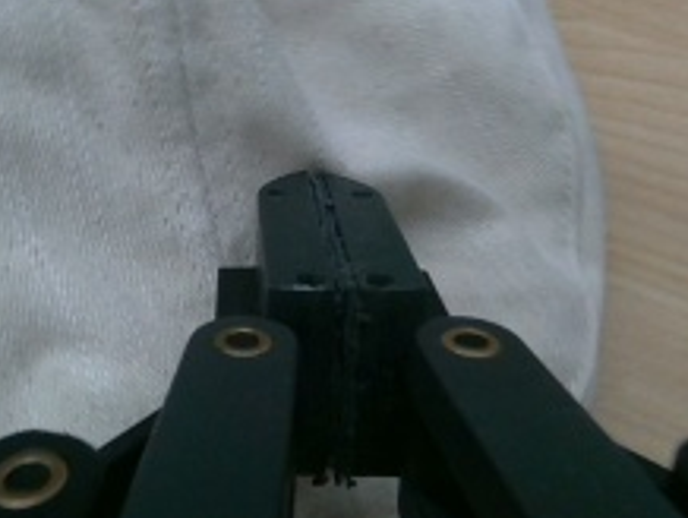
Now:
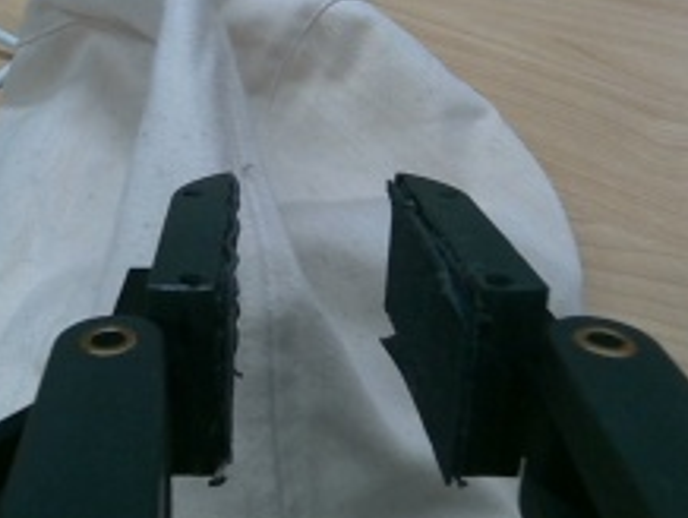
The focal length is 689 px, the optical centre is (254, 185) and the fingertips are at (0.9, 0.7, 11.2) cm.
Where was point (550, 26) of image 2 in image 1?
out of view
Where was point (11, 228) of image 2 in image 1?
out of view
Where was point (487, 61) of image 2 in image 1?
out of view
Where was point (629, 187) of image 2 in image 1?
out of view
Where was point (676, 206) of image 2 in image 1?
[676, 3]
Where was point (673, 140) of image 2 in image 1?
out of view
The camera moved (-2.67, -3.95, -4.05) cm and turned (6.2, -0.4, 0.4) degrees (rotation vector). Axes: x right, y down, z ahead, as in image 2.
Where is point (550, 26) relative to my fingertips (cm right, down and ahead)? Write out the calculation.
Same point in image 1: out of view, so can't triangulate
Depth by eye ≈ 30.8 cm
Right of the camera = (x - centre x) · depth / focal length = (550 - 254) · 30.8 / 689 = 13.2 cm
Down from the camera = (y - centre y) · depth / focal length = (26 - 185) · 30.8 / 689 = -7.1 cm
Offset = (right, down, depth) - fingertips = (13.2, -7.1, 30.8) - (0.9, 0.7, 11.2) = (12.3, -7.8, 19.6) cm
Between the fingers? no
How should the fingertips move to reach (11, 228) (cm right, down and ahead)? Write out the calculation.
Same point in image 1: out of view, so can't triangulate
Depth by eye ≈ 21.6 cm
Right of the camera = (x - centre x) · depth / focal length = (11 - 254) · 21.6 / 689 = -7.6 cm
Down from the camera = (y - centre y) · depth / focal length = (228 - 185) · 21.6 / 689 = 1.3 cm
Offset = (right, down, depth) - fingertips = (-7.6, 1.3, 21.6) - (0.9, 0.7, 11.2) = (-8.5, 0.6, 10.4) cm
Between the fingers? no
